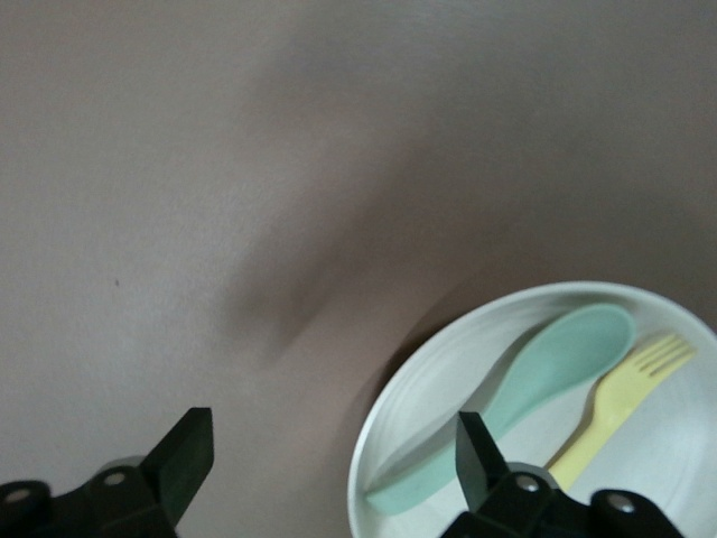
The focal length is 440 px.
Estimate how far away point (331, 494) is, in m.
0.223
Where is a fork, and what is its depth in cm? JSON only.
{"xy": [625, 386], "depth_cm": 21.7}
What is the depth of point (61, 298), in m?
0.189
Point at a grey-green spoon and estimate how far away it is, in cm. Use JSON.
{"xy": [586, 341], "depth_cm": 20.2}
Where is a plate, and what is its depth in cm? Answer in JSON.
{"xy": [658, 456], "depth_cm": 23.3}
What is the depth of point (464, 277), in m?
0.206
